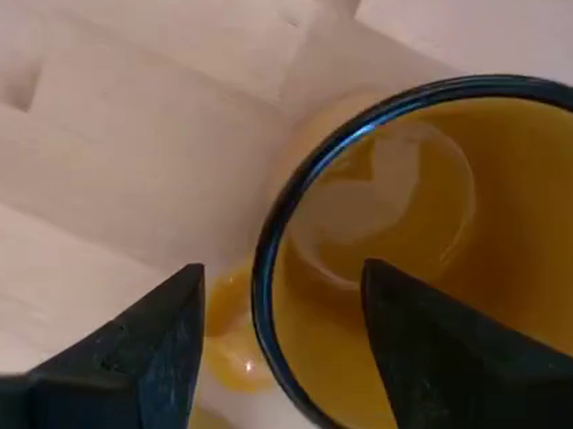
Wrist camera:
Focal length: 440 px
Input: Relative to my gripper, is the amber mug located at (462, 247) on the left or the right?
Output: right
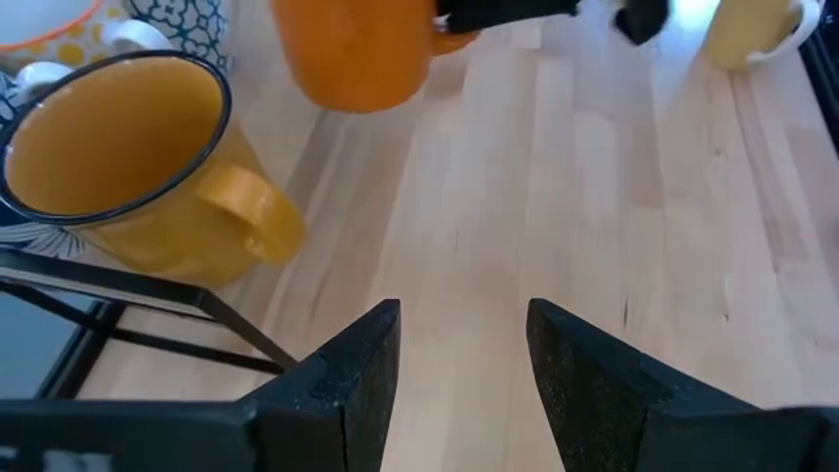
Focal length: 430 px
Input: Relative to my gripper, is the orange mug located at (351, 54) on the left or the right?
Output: left
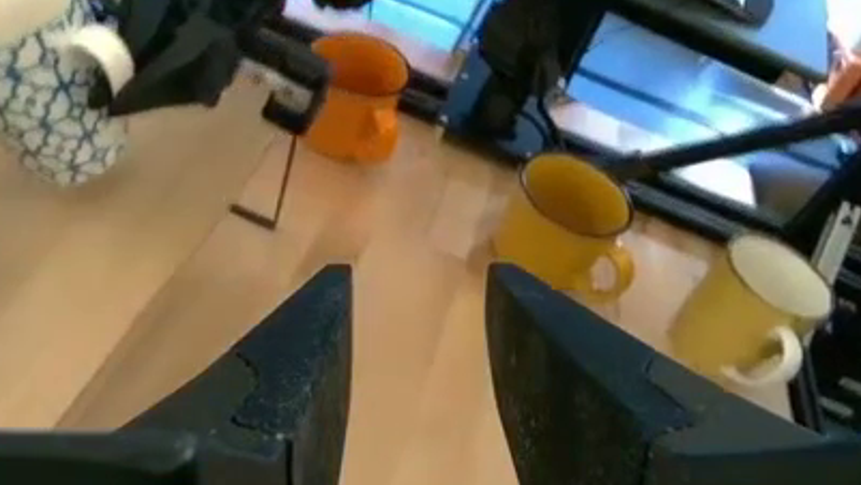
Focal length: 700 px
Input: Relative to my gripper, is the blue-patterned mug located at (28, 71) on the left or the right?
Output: left
